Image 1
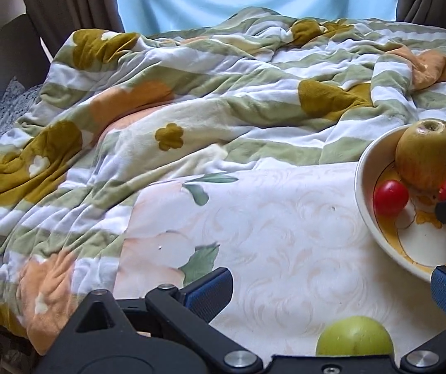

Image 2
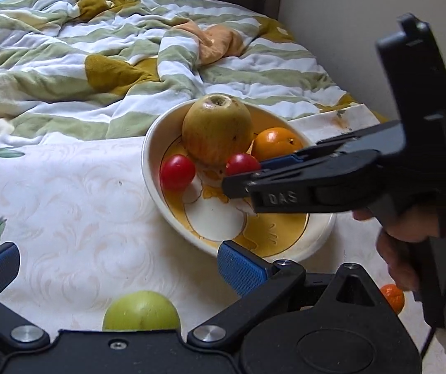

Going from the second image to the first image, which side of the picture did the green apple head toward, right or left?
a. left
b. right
b
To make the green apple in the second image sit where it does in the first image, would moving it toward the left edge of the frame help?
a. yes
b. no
b
